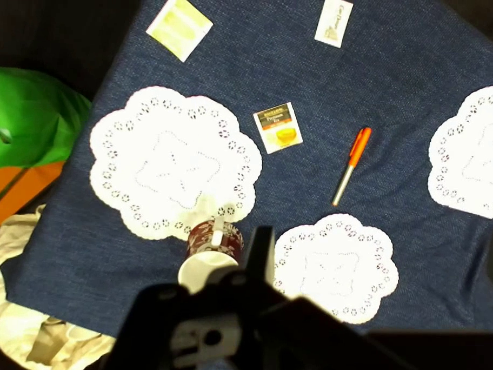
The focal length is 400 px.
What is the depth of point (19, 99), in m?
0.994
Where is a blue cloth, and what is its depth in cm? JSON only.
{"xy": [270, 60], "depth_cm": 54.6}
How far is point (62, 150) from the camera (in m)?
1.186
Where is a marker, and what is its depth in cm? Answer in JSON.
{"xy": [350, 167], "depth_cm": 63.0}
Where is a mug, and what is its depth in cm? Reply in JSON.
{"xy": [209, 253], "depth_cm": 56.5}
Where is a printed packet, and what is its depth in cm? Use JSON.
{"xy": [278, 128], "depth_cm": 58.7}
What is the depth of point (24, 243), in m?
0.806
